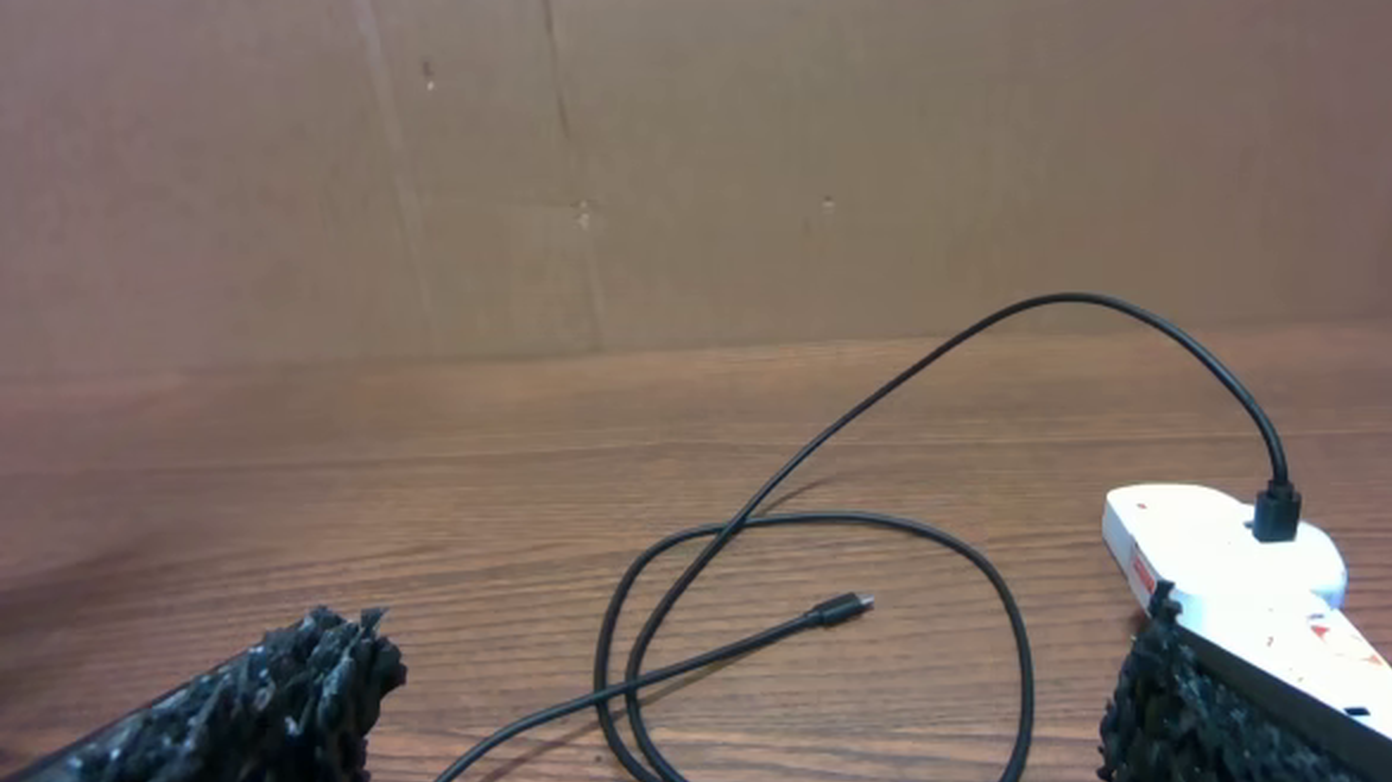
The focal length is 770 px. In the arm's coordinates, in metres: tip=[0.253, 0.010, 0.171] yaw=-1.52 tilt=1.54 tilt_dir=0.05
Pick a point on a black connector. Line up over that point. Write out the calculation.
Black connector: at (1274, 526)
Spot straight below the gripper: below the picture
Error right in the picture ≈ 0.185 m
Error up in the picture ≈ 0.162 m
Picture right, in the arm's axes = (cos(yaw), sin(yaw)) = (cos(-1.52), sin(-1.52)) = (0.051, -0.999)
Picture up, in the arm's axes = (-sin(yaw), cos(yaw)) = (0.999, 0.051)
Move = error right × picture right + error up × picture up = 0.185 × (0.051, -0.999) + 0.162 × (0.999, 0.051) = (0.171, -0.177) m
New position = tip + move = (0.253, 0.010) + (0.171, -0.177) = (0.424, -0.167) m
Distance to move = √(0.171² + (-0.177)²) = 0.246 m
Lined up before moving (within 0.02 m)? 0.246 ≥ 0.02, so no
